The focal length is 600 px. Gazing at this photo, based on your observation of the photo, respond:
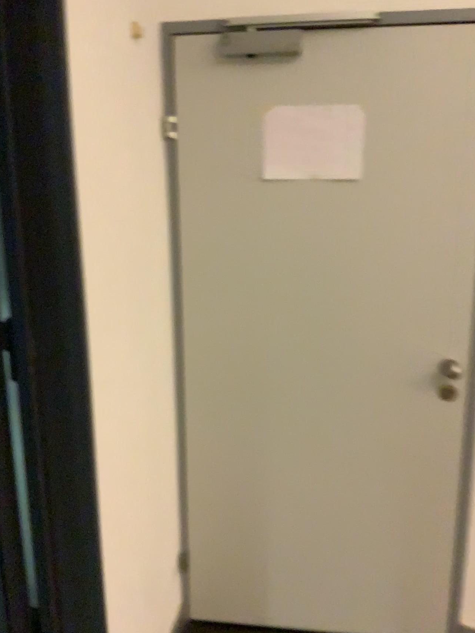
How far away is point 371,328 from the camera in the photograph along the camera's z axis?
1.91m

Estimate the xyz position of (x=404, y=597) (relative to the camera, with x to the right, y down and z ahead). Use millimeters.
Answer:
(588, 992, 2106)

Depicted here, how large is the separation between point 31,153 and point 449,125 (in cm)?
118

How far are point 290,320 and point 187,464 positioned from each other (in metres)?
0.64

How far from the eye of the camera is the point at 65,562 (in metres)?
1.45

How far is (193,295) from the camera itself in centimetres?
197

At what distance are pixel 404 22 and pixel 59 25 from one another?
99cm

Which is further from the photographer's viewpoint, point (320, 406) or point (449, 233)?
point (320, 406)

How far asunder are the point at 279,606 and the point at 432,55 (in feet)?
6.25

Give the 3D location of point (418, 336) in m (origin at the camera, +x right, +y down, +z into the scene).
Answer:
(0.57, 0.06, 1.89)

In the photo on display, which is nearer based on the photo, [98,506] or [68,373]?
[68,373]

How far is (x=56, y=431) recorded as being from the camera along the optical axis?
4.50 ft

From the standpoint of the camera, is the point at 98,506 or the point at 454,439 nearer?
the point at 98,506

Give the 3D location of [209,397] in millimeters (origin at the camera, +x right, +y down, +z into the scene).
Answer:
(-94, 277, 2044)

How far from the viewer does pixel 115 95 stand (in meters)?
1.58

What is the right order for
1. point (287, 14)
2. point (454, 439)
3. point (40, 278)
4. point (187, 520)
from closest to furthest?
1. point (40, 278)
2. point (287, 14)
3. point (454, 439)
4. point (187, 520)

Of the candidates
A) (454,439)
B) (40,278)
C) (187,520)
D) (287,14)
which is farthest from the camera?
(187,520)

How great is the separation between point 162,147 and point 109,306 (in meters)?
0.61

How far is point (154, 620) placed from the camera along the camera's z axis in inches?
77.6

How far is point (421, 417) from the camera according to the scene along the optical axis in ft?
6.40

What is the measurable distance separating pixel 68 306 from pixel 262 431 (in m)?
0.95

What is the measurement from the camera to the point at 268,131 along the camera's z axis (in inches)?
71.4

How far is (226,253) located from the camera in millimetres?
1923
